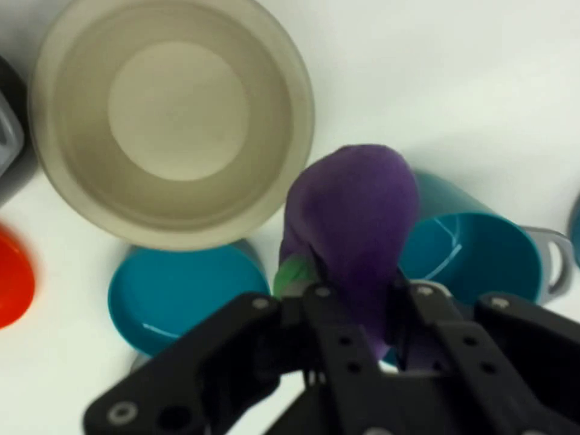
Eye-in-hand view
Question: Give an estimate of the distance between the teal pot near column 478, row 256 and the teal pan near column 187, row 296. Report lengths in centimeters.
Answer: Around 21.5 centimeters, point to point.

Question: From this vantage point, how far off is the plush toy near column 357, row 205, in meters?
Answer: Looks like 0.141 meters.

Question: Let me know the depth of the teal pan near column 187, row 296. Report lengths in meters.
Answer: The teal pan near column 187, row 296 sits about 0.331 meters away.

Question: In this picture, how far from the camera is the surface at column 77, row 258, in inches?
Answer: Its depth is about 12.2 inches.

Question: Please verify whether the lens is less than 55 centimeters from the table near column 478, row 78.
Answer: Yep

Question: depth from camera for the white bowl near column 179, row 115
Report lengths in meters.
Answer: Depth: 0.277 meters.

